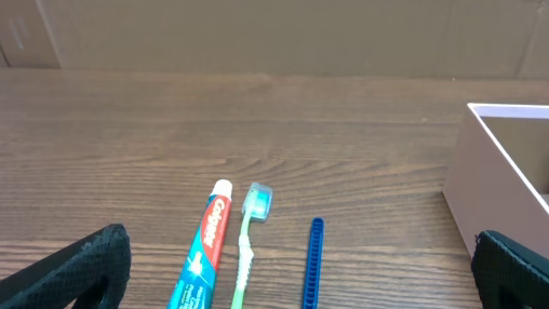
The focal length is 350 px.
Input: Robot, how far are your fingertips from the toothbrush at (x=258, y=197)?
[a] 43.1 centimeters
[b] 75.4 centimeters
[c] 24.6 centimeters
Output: c
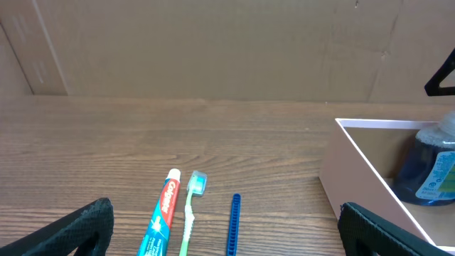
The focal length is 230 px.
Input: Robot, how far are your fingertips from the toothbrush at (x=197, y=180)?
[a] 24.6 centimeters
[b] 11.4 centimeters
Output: a
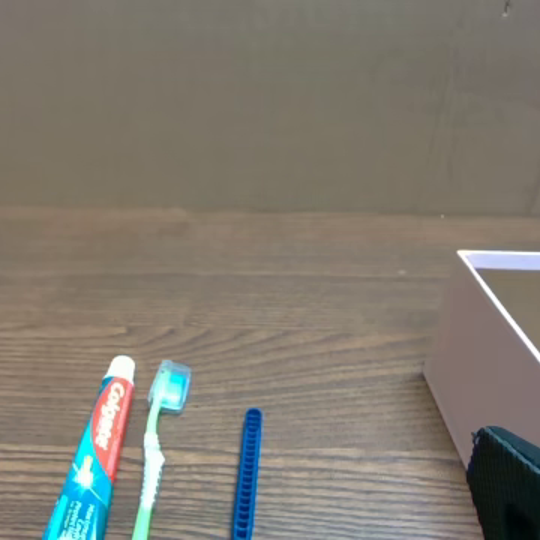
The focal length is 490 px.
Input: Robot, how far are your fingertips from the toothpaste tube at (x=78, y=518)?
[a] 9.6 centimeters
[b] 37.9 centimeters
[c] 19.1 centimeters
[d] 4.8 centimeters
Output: c
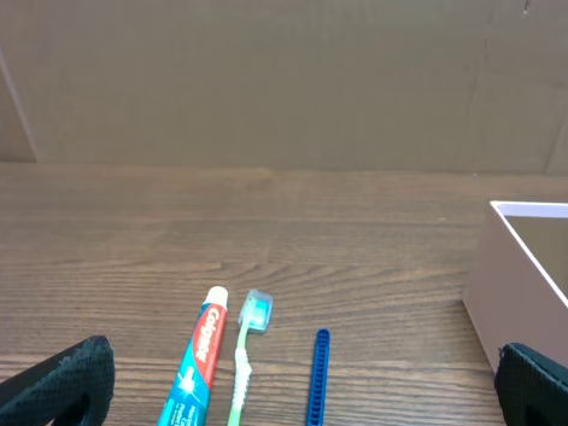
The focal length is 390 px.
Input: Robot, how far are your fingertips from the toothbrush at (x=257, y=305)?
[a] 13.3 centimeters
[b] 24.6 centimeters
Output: b
